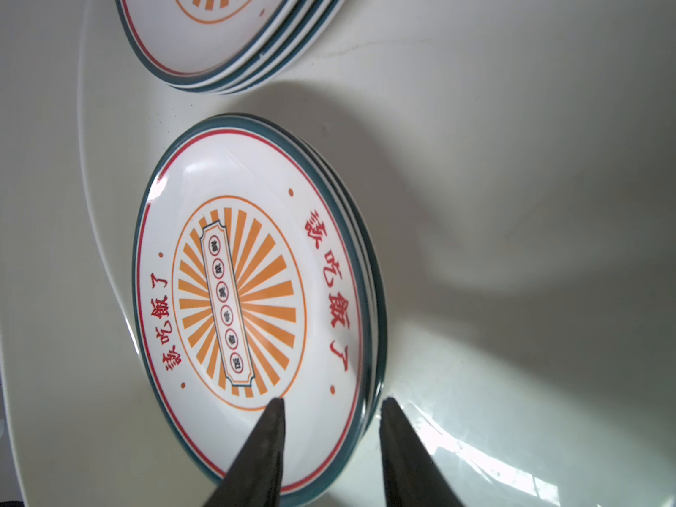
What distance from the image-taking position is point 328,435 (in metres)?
0.121

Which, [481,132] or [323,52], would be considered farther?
[323,52]

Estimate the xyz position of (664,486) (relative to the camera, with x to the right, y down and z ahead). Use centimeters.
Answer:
(9.5, 6.4, 8.6)

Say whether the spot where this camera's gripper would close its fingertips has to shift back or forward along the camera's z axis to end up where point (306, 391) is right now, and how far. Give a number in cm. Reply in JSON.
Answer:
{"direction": "forward", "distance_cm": 3.5}

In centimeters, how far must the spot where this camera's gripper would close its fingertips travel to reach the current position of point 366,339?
2.6

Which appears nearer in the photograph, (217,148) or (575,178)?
(575,178)

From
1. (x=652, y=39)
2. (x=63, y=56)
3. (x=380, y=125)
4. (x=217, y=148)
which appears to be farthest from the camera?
(x=63, y=56)

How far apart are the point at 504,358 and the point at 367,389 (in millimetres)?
51

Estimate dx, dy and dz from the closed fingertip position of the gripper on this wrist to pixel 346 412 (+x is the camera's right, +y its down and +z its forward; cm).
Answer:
(0.6, 1.0, 1.9)

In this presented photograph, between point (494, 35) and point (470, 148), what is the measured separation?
3.4 cm

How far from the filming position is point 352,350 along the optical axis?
4.35 inches

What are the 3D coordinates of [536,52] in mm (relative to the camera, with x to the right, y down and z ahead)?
(62, -59, 90)

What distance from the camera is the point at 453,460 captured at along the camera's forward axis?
120 millimetres

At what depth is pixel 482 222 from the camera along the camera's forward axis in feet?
0.339

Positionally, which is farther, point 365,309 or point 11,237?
point 11,237

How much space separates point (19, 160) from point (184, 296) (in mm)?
115

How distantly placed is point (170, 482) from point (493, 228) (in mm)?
248

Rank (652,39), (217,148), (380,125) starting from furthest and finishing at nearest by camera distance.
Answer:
(217,148) > (380,125) > (652,39)

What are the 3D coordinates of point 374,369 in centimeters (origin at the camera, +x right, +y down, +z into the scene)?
(1.3, 4.0, 10.6)

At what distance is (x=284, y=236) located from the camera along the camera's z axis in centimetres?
13.1

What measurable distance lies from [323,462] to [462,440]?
58mm

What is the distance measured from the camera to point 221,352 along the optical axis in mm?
165

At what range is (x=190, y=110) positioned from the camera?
190mm

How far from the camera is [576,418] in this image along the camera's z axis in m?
0.097

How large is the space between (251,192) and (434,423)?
0.417 ft

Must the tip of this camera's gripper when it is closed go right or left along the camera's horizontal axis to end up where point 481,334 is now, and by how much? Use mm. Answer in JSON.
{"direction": "right", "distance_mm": 57}

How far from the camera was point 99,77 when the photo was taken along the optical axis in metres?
0.178
